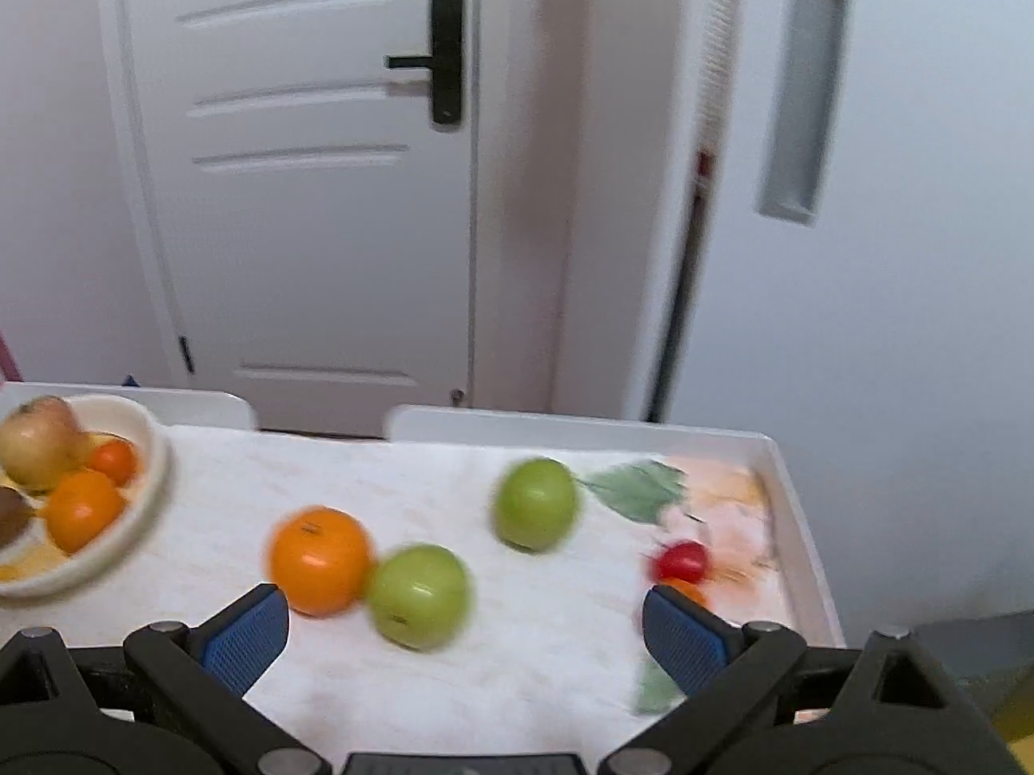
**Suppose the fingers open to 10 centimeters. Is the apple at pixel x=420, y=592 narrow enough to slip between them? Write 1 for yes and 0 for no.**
1

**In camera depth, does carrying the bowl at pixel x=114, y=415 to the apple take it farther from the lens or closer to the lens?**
Closer

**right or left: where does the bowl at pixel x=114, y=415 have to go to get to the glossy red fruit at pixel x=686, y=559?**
Right

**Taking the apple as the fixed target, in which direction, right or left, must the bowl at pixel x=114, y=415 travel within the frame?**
Right

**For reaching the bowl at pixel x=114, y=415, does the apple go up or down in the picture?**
Up

